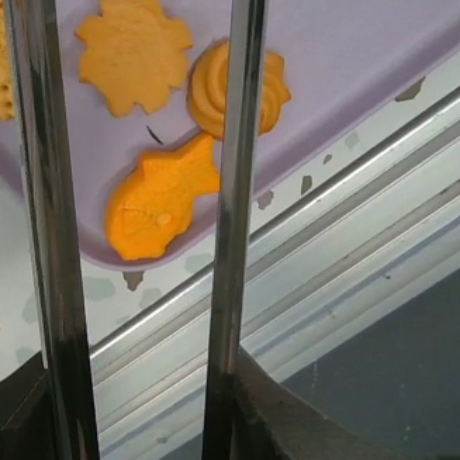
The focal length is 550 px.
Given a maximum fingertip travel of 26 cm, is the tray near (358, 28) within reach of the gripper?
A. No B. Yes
B. Yes
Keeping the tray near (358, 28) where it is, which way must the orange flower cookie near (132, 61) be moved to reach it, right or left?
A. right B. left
A. right
